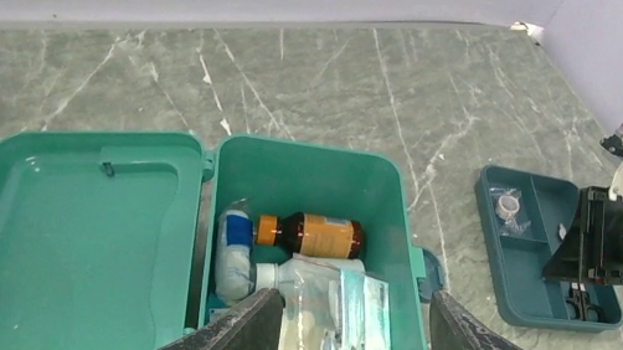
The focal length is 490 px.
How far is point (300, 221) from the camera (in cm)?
46.4
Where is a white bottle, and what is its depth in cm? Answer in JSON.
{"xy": [271, 274], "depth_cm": 43.3}
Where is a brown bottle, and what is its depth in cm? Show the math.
Pixel: (313, 235)
Opposite edges: (258, 226), (362, 243)
Span in pixels = sqrt((362 - 258)^2 + (243 - 226)^2) = 105 px
Physical span ≈ 10.1 cm
Distance from the camera = focal length * physical span / span in pixels = 490 * 10.1 / 105 = 47.1 cm
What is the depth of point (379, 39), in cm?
73.3
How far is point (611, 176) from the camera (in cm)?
74.7
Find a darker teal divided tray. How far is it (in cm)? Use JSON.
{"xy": [530, 302], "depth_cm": 56.3}
